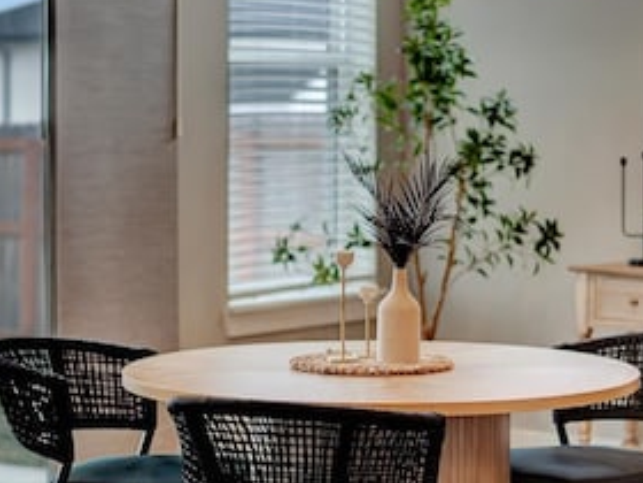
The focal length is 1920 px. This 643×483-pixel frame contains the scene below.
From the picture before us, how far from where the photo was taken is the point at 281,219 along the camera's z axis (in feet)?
22.6

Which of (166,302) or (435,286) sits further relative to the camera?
(435,286)

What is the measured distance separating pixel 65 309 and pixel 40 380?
67.8 inches

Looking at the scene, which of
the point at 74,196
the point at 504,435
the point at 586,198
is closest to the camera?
the point at 504,435

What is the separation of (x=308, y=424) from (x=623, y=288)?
310 cm

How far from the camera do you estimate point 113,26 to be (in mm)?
5993

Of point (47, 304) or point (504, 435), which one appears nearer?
point (504, 435)

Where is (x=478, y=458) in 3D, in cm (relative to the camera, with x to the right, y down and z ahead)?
(34, 46, 409)

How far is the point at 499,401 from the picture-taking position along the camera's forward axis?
3796mm

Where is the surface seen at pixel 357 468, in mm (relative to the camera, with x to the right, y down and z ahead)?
(67, 424, 3585)

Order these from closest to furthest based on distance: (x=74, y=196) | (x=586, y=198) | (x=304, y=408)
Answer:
(x=304, y=408)
(x=74, y=196)
(x=586, y=198)

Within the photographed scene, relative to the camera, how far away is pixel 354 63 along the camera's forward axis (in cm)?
721

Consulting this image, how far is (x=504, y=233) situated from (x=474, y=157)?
51cm

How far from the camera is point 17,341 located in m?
4.60

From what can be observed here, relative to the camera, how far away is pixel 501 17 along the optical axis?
7.16m

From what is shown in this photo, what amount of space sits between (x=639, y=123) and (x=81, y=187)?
2.12 m

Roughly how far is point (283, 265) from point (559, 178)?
3.51 feet

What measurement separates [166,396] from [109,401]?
0.78 meters

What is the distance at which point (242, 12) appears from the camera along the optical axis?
669 cm

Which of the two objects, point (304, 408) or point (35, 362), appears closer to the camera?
point (304, 408)

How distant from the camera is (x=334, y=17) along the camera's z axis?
7.11m

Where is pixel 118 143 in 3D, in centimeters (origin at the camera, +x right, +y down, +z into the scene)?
(-64, -31, 602)

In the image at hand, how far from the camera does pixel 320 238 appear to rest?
7037 millimetres
